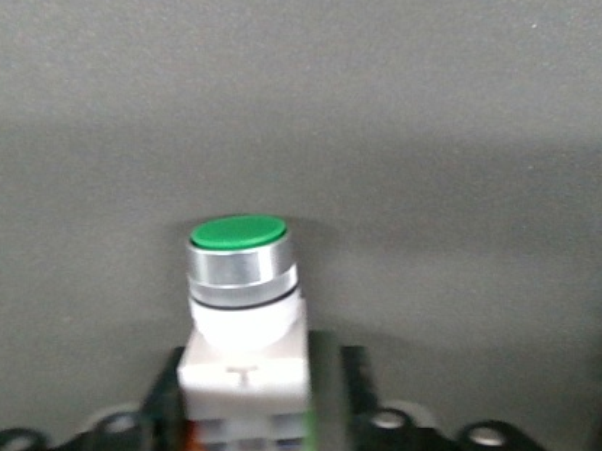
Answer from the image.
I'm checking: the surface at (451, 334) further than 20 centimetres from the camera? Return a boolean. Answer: False
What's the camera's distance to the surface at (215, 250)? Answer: 13.6 centimetres
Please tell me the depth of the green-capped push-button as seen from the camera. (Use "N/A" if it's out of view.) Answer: 13.8 centimetres
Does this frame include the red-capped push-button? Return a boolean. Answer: False
